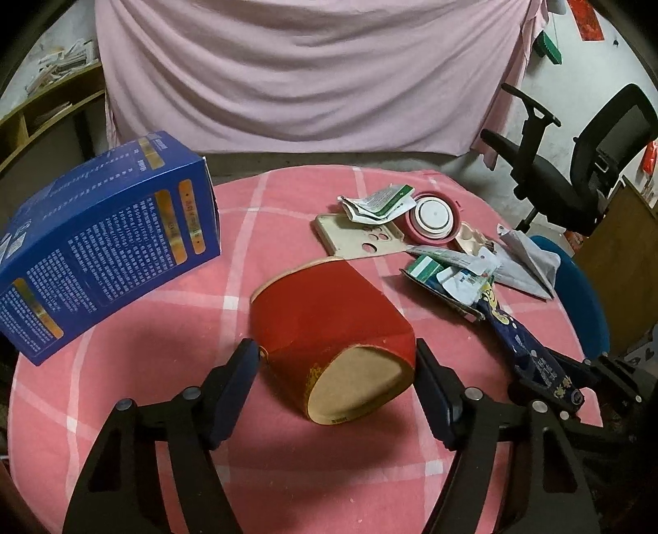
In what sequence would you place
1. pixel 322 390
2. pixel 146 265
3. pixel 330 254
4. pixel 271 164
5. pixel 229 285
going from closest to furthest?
pixel 322 390
pixel 146 265
pixel 229 285
pixel 330 254
pixel 271 164

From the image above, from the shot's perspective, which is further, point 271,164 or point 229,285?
point 271,164

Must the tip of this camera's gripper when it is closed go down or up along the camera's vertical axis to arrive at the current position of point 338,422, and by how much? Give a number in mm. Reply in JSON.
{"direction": "down", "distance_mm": 34}

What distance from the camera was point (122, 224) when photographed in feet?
0.320

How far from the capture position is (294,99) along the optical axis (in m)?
0.745

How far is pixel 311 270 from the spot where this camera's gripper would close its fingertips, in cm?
4.1

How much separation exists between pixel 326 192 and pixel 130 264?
0.622 ft

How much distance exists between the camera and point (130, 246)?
108 millimetres

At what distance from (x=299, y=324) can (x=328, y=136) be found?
3.171ft

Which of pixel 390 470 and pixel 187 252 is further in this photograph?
pixel 187 252

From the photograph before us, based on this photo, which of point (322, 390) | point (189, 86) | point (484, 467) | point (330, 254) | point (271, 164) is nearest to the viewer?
point (484, 467)

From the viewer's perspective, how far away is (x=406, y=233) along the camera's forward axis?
0.738 feet

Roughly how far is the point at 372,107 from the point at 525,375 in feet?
3.228

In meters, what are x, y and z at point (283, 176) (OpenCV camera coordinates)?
(-0.051, -0.110, 0.258)

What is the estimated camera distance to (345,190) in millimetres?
253

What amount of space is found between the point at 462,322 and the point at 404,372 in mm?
89

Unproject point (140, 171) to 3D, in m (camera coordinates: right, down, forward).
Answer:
(-0.110, -0.061, 0.105)

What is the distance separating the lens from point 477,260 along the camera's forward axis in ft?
0.588

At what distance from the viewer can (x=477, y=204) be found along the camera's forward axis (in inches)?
11.56

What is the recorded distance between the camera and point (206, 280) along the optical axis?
151mm

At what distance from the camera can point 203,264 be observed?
15.8 centimetres

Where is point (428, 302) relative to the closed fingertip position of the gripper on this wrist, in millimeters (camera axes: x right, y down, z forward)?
(69, -17, 38)

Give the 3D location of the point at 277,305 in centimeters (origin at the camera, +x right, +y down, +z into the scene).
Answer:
(-2.8, 1.5, 12.9)

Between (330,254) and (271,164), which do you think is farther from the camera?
(271,164)

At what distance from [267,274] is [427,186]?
0.232 metres

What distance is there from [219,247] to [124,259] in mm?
70

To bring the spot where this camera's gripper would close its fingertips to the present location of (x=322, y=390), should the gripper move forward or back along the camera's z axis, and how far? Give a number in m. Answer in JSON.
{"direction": "back", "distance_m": 0.036}
